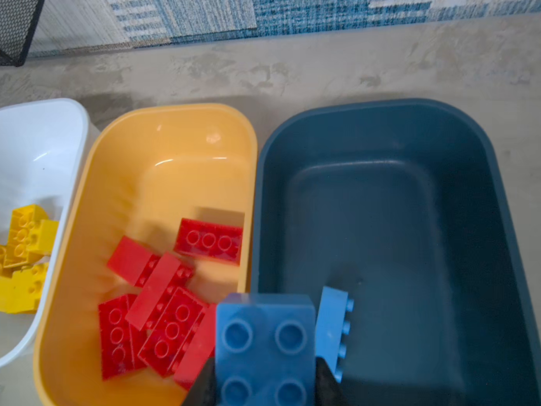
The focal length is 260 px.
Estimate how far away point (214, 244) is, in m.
0.244
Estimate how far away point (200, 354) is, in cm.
21.1
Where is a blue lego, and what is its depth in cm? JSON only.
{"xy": [264, 352], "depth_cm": 7.7}
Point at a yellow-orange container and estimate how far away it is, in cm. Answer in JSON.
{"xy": [171, 161], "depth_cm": 29.8}
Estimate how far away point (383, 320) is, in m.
0.219
